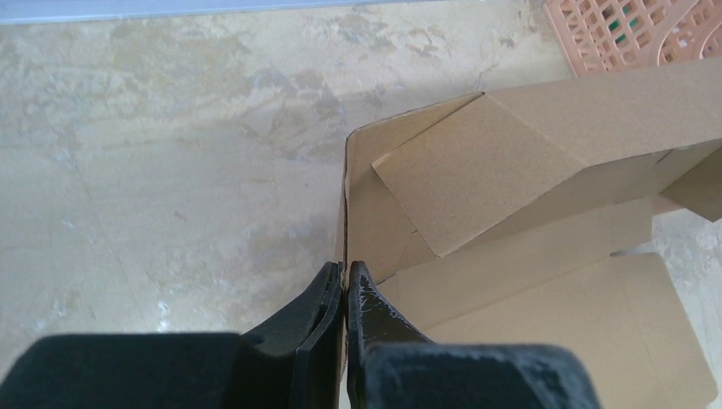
**Question:** please estimate depth for pixel (171, 326)
No need to be exact.
**Answer:** Roughly 26 centimeters from the viewpoint.

**Question:** please estimate depth for pixel (373, 167)
No need to be exact.
**Answer:** Roughly 17 centimeters from the viewpoint.

**Question:** please estimate depth for pixel (55, 63)
No need to be exact.
**Answer:** Roughly 29 centimeters from the viewpoint.

**Question:** please estimate depth for pixel (668, 333)
No need to be exact.
**Answer:** Roughly 40 centimeters from the viewpoint.

**Question:** please estimate depth for pixel (416, 147)
No need to be exact.
**Answer:** Roughly 17 centimeters from the viewpoint.

**Question:** please estimate depth for pixel (229, 132)
No need to be exact.
**Answer:** Roughly 32 centimeters from the viewpoint.

